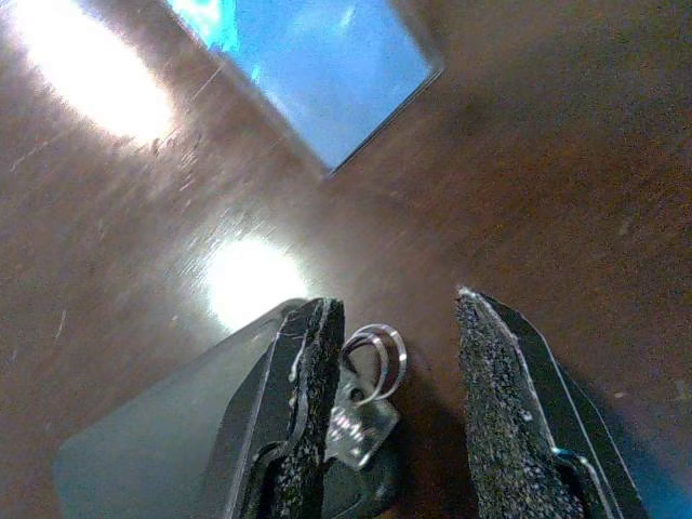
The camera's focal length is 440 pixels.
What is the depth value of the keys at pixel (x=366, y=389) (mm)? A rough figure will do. roughly 120 mm
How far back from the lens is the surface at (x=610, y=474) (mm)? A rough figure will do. roughly 62 mm
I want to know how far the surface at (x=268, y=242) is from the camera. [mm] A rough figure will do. roughly 150 mm
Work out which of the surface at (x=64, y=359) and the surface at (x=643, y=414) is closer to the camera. the surface at (x=643, y=414)
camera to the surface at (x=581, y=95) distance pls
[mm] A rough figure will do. roughly 127 mm
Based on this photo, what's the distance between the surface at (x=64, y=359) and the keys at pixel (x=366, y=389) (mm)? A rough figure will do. roughly 116 mm
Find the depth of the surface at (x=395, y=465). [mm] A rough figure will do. roughly 109 mm
